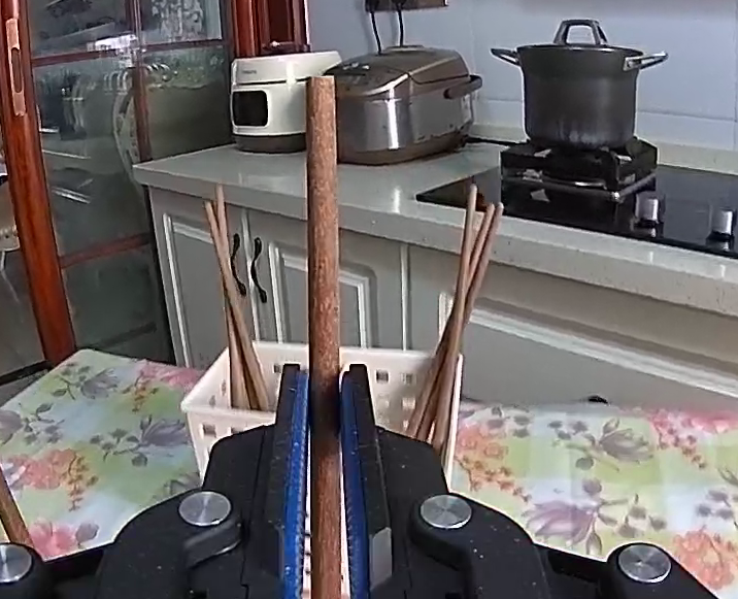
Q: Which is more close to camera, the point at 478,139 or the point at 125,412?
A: The point at 125,412
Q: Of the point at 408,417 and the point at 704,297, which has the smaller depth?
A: The point at 408,417
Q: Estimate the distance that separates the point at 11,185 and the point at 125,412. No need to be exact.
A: ~3 feet
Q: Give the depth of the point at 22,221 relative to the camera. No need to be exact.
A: ~4 feet
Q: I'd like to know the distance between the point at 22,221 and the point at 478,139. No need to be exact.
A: ~3 feet
